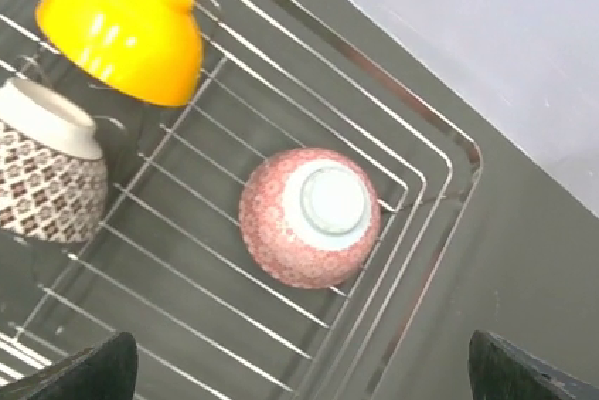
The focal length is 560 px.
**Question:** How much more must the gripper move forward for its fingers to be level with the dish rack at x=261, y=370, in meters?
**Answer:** 0.145 m

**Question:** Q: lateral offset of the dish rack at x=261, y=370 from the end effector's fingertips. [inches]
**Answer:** Left by 1.6 in

